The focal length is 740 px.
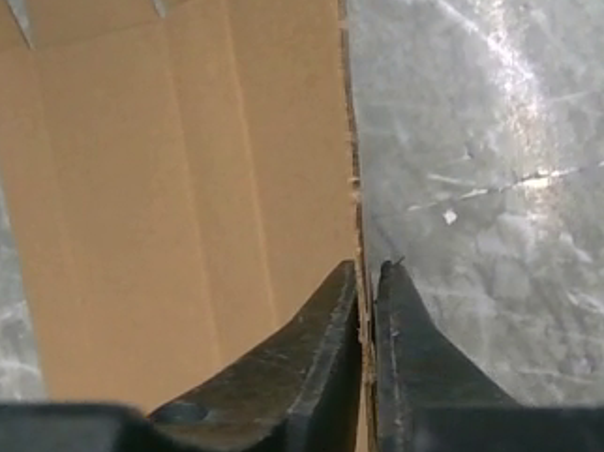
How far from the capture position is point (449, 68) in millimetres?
364

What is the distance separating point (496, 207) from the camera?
34.8cm

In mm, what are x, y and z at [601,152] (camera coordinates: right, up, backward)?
(143, 35, -338)

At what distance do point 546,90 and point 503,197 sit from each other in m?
0.058

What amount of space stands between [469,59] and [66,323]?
0.244 m

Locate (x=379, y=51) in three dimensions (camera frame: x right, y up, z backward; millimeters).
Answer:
(40, 90, -376)

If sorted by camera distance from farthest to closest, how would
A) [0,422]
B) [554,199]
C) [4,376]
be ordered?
[4,376], [554,199], [0,422]

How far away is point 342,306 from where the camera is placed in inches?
5.08

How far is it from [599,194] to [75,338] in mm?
268

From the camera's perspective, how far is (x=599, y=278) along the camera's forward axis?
0.330 meters

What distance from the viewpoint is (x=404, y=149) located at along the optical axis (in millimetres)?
365

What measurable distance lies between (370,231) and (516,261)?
0.073 meters

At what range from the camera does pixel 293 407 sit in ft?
0.284

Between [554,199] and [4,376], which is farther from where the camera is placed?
[4,376]

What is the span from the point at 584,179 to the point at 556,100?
4.2cm

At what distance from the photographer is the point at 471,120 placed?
0.357m

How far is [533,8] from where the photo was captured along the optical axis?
35.6cm

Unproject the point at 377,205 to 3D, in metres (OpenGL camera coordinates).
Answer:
(0.038, 0.010, -0.365)

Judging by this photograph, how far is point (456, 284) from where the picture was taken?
0.349 m

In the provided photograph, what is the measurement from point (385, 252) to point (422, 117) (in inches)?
2.77

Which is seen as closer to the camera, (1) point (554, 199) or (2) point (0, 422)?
(2) point (0, 422)

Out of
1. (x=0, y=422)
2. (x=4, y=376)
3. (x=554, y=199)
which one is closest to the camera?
(x=0, y=422)
